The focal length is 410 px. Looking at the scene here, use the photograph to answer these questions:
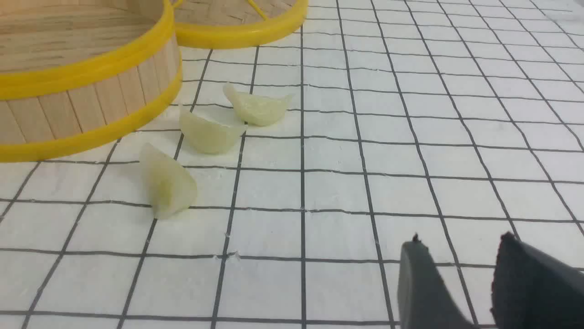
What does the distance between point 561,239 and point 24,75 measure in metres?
0.366

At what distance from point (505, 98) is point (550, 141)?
0.065 metres

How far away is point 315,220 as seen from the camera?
278 millimetres

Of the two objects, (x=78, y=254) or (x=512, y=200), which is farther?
(x=512, y=200)

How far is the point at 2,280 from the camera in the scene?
235mm

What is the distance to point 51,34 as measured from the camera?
374 mm

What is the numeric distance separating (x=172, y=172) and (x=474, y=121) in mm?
257

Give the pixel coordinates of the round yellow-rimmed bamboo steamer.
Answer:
(91,69)

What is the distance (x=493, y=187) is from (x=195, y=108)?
0.827ft

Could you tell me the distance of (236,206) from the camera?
0.932ft

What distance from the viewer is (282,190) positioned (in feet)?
0.977

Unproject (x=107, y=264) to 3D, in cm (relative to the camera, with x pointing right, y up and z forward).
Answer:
(-11.4, -5.4, 24.6)

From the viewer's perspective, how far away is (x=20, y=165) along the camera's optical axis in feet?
0.997

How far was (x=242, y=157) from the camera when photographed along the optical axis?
321 millimetres

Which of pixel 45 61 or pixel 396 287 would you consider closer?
pixel 396 287

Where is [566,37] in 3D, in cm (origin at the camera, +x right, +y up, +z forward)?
(31.4, 15.9, 49.0)

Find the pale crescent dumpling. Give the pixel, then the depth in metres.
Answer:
[168, 187], 0.270 metres

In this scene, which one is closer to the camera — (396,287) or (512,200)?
(396,287)

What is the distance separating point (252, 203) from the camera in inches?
11.29
